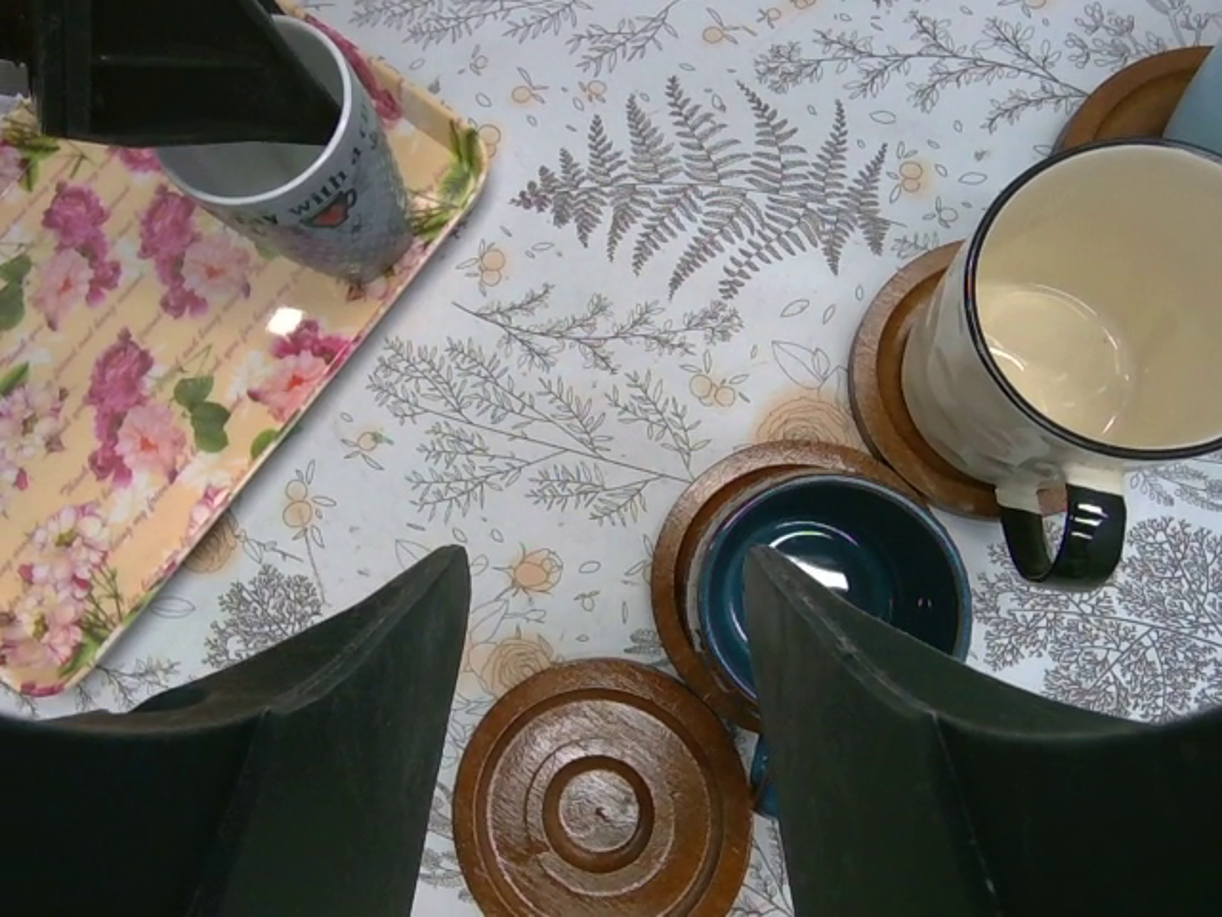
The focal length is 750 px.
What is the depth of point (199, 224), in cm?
33.6
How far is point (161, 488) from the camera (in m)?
0.318
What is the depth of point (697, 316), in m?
0.307
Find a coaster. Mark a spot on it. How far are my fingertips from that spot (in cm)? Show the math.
Where the fingertips would meet: pixel (604, 563), depth ≈ 14.9 cm
Coaster: pixel (604, 797), depth ≈ 27.3 cm
Forward = object depth − fingertip depth = 27.3 − 14.9 = 12.4 cm
Right of the fingertips ≈ -0.1 cm
Down from the fingertips ≈ 10.2 cm
Distance = √(forward² + right² + down²) = √(12.4² + (-0.1)² + 10.2²) = 16.1 cm
